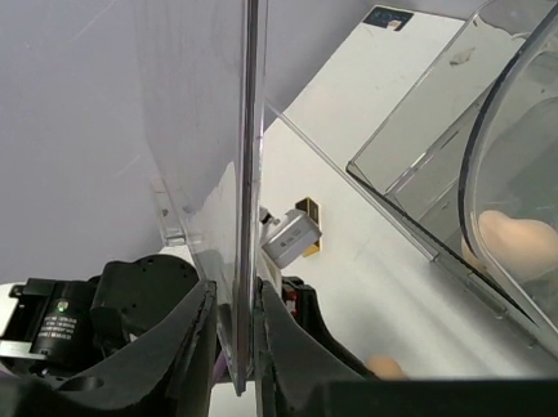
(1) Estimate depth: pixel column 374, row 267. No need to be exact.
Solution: 22 inches.
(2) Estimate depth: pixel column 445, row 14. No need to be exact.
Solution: 28 inches.
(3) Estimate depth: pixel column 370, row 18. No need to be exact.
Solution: 33 inches.
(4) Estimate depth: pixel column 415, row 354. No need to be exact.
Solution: 18 inches.
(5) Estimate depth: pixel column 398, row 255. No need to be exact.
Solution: 21 inches.
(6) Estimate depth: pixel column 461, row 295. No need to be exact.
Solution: 18 inches.
